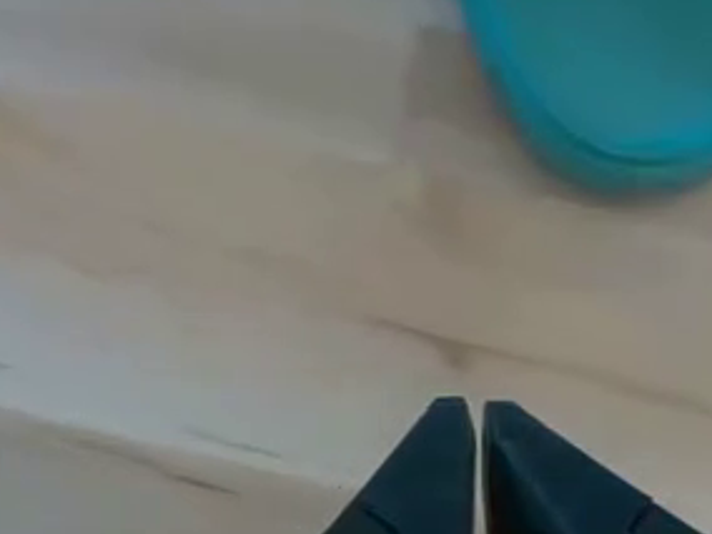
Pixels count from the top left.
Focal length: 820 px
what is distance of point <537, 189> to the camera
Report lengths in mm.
216
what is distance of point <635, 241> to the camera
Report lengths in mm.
211
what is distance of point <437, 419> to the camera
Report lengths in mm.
96
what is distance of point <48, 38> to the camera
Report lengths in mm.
240
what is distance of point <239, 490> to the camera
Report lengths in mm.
209
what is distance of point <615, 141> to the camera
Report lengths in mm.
214
